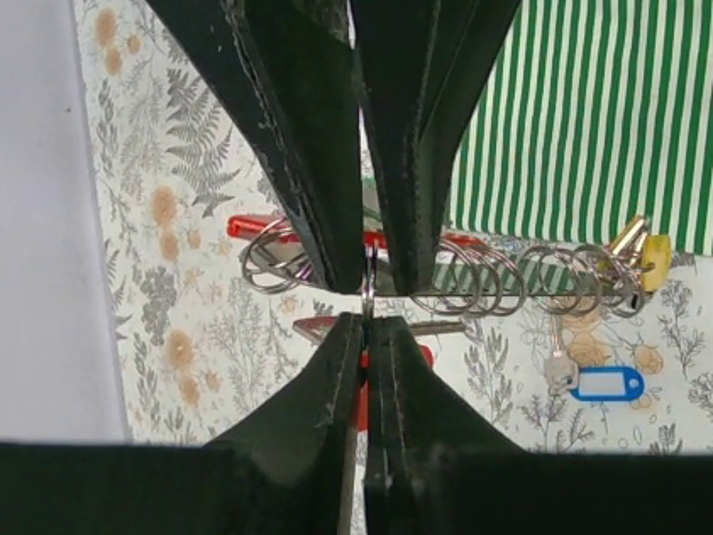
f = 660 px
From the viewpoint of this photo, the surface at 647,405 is 40.3 centimeters away.
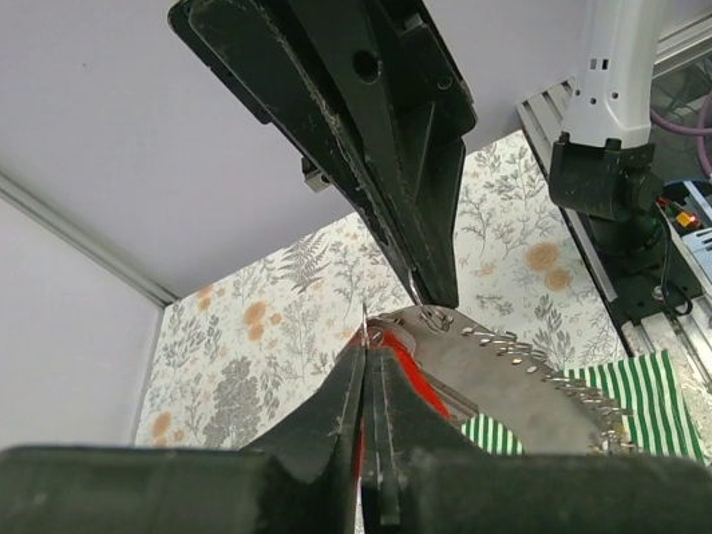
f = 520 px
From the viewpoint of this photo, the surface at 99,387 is 84.0 centimeters away.
